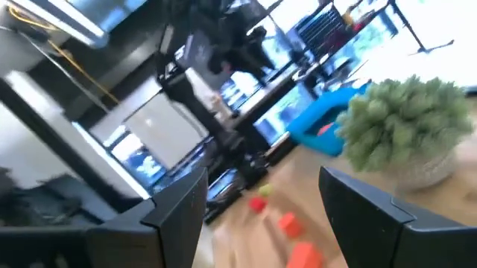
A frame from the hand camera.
For horizontal centring in the photo, must the white basket at (422,172) travel left or right?
Answer: left
Which direction, right or left, would a robot push the red block at (307,256) to get it to the white basket at (422,172)?
Answer: right
To put the white basket at (422,172) at the red block at (307,256), which way in the frame must it move? Answer with up or down.
Answer: down
